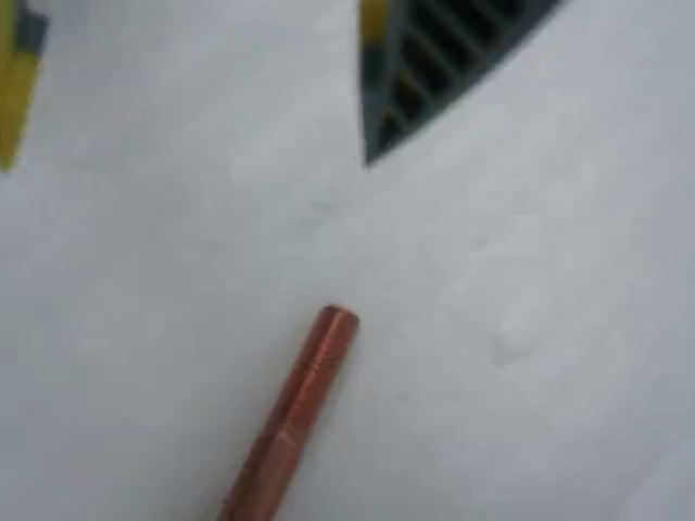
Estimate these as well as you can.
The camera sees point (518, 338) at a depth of 22 centimetres.
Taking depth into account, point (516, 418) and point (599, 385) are 4 centimetres apart.
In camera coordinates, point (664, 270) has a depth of 20 centimetres.
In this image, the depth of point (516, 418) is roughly 22 centimetres.
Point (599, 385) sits 21 centimetres from the camera.
